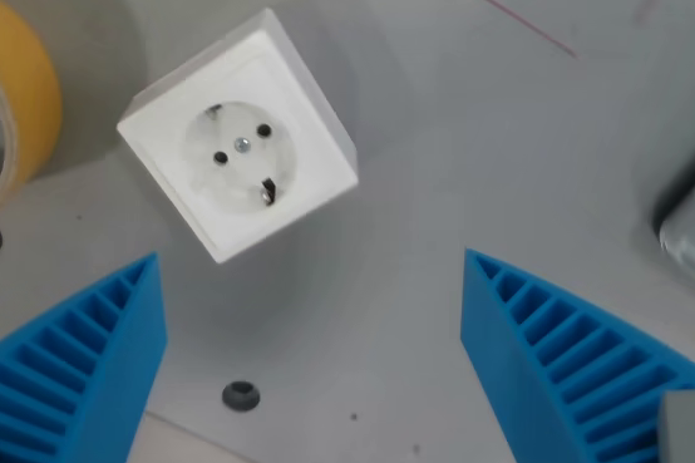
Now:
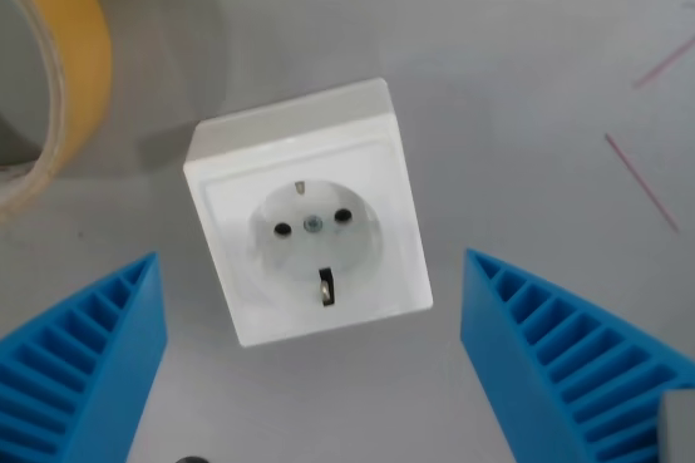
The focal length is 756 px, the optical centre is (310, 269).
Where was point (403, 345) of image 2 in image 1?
[373, 233]
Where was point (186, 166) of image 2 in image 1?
[118, 126]
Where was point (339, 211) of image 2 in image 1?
[259, 128]
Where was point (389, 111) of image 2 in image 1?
[260, 28]
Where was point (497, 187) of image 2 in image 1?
[401, 70]
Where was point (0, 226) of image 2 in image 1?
[16, 231]
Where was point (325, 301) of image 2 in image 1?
[267, 203]
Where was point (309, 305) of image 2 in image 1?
[258, 212]
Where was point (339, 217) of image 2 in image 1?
[262, 133]
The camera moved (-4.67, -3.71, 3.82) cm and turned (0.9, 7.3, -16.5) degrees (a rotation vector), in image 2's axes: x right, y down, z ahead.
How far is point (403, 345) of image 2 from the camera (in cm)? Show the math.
Match in image 1: (373, 233)
Lens distortion: small
Corrected for the turn = (373, 233) rotated by (-0.9, -7.3, 16.5) degrees = (284, 250)
Shift in x = 284 - 403 = -119 px
Pixels from centre = 284 - 310 = -26 px
Depth = (focal length * move right - pixels from centre * move ahead) / shift = (756 * (-4.67) - (-26) * 3.82) / (-119) = (-3530.52 - (-99.32)) / (-119) = -3431.2 / (-119) = 28.8 cm
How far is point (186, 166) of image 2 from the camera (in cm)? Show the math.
Match in image 1: (118, 126)
Lens distortion: small
Corrected for the turn = (118, 126) rotated by (-0.9, -7.3, 16.5) degrees = (63, 69)
Shift in x = 63 - 186 = -123 px
Pixels from centre = 63 - 310 = -247 px
Depth = (focal length * move right - pixels from centre * move ahead) / shift = (756 * (-4.67) - (-247) * 3.82) / (-123) = (-3530.52 - (-943.54)) / (-123) = -2586.98 / (-123) = 21.0 cm
